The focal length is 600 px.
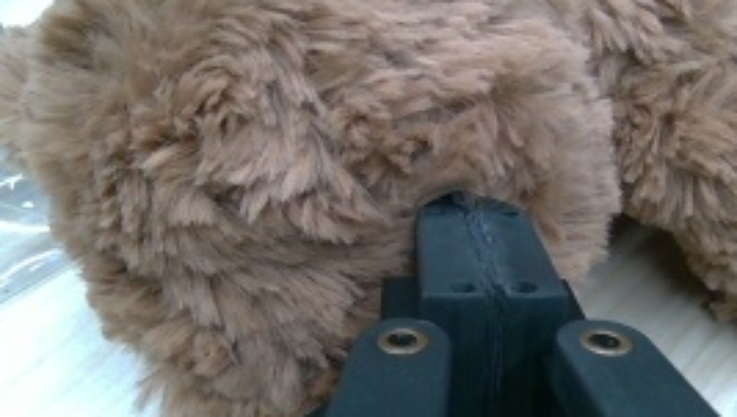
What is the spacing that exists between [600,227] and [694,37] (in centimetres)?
6.2

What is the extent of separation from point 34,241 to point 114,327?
0.407 feet

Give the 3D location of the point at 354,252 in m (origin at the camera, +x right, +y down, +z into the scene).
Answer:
(-0.002, 0.009, 0.116)

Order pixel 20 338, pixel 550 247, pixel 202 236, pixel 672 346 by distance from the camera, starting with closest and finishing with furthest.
pixel 202 236 < pixel 550 247 < pixel 672 346 < pixel 20 338

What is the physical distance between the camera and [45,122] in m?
0.107

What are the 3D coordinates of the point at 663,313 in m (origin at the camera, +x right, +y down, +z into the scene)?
(0.093, 0.033, 0.181)

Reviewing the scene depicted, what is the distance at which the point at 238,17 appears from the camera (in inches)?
3.76

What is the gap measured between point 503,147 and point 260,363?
65mm

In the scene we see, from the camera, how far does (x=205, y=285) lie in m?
0.113

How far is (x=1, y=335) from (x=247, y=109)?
0.512ft

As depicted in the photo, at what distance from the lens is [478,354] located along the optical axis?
0.083 meters

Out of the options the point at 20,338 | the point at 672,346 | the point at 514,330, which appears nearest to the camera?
the point at 514,330

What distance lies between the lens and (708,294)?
18.4cm

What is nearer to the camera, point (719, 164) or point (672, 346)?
point (719, 164)

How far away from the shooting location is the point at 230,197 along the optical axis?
4.03 inches

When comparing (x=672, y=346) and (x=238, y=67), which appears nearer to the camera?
(x=238, y=67)

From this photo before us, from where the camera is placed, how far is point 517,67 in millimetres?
104

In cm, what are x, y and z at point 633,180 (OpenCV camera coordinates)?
(7.5, -0.8, 16.4)

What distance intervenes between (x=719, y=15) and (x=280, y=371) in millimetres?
143

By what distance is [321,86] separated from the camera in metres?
0.097

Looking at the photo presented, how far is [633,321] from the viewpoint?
0.591 ft

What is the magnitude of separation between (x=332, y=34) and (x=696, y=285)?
6.04 inches

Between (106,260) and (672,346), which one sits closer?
(106,260)
